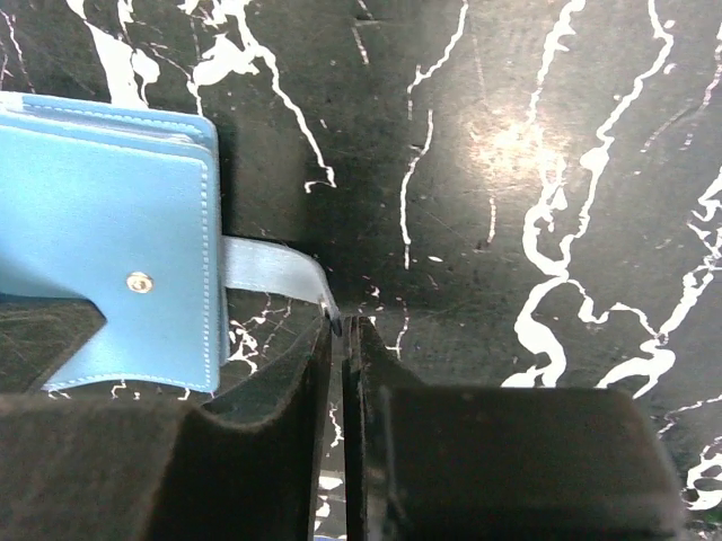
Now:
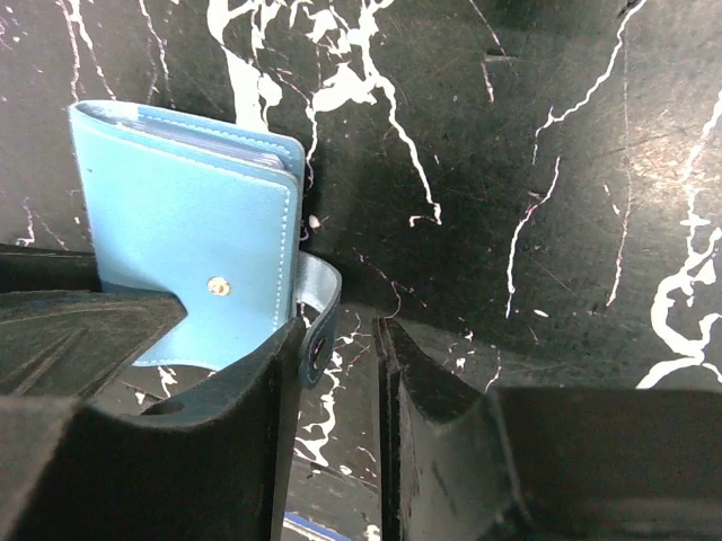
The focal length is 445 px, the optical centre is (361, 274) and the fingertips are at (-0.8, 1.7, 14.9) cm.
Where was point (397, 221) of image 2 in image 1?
[293, 189]
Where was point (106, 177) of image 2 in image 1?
out of view
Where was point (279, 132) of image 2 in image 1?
[176, 110]
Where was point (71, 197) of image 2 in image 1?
out of view
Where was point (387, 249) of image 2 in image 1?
[287, 219]
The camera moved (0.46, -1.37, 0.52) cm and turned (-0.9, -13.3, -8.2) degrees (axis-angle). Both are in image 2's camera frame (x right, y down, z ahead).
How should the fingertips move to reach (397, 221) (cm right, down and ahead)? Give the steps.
Match in image 1: (293, 189)
Lens distortion: small
Corrected for the turn = (293, 189) rotated by (0.9, 13.3, 8.2) degrees = (410, 181)
Shift in y = 181 - 221 = -40 px
Pixels from centre = 181 - 274 = -93 px
Depth = (focal length * move down - pixels from centre * move ahead) / shift = (445 * (-1.37) - (-93) * 0.52) / (-40) = (-609.65 - (-48.36)) / (-40) = -561.29 / (-40) = 14.0 cm
Right of the camera = (x - centre x) * depth / focal length = (397 - 361) * 14.0 / 445 = 1.1 cm
Down from the camera = (y - centre y) * depth / focal length = (221 - 274) * 14.0 / 445 = -1.7 cm
Offset = (right, down, depth) - fingertips = (1.1, -1.7, 14.0) - (-0.8, 1.7, 14.9) = (1.9, -3.4, -0.9) cm
Between the fingers? no
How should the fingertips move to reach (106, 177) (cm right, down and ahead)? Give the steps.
Match in image 1: out of view, so can't triangulate
Estimated depth ≈ 13.8 cm
Right of the camera = (x - centre x) * depth / focal length = (106 - 361) * 13.8 / 445 = -7.9 cm
Down from the camera = (y - centre y) * depth / focal length = (177 - 274) * 13.8 / 445 = -3.0 cm
Offset = (right, down, depth) - fingertips = (-7.9, -3.0, 13.8) - (-0.8, 1.7, 14.9) = (-7.1, -4.7, -1.1) cm
Between the fingers? no
